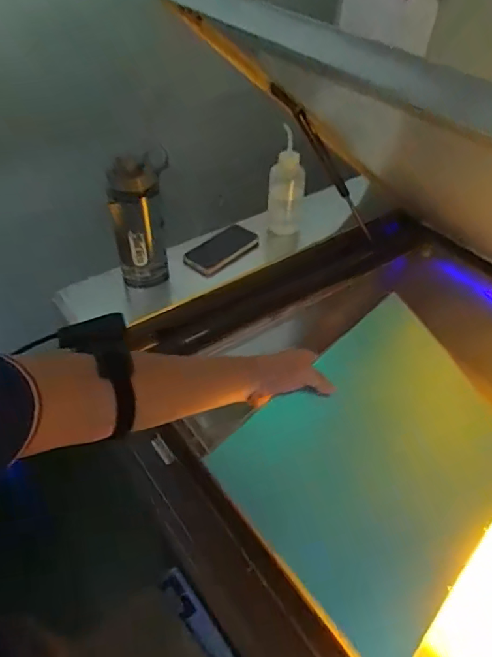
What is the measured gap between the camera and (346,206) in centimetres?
120.2

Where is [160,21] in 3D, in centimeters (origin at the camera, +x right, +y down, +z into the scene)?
(-10.4, -37.1, 60.0)

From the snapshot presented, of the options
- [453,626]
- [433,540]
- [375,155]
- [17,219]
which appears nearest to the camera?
[433,540]

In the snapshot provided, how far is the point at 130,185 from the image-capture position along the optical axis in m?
0.793

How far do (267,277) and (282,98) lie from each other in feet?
1.145

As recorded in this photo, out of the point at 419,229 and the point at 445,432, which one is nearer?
the point at 445,432

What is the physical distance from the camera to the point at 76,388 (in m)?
0.484

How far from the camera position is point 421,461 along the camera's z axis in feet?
2.147

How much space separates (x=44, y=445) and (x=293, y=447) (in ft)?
1.038

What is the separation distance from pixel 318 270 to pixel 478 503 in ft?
1.894

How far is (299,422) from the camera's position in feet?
2.140

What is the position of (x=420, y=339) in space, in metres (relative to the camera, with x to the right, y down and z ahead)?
(0.226, 0.015, 0.643)

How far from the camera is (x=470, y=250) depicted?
1.052 meters

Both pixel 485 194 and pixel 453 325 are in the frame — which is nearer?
pixel 485 194

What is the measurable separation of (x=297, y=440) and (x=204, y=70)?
0.546 meters

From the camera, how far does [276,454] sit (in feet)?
2.159

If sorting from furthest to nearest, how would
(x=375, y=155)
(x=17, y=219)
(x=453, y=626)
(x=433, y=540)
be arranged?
(x=375, y=155) → (x=17, y=219) → (x=453, y=626) → (x=433, y=540)

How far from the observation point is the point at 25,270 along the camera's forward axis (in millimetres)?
986

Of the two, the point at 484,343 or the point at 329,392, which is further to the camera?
the point at 484,343

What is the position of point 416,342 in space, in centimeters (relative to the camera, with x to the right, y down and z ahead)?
(22.1, 1.8, 64.3)

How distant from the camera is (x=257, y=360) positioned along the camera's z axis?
0.615m

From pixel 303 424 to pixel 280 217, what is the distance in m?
0.583

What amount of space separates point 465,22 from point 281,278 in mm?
536
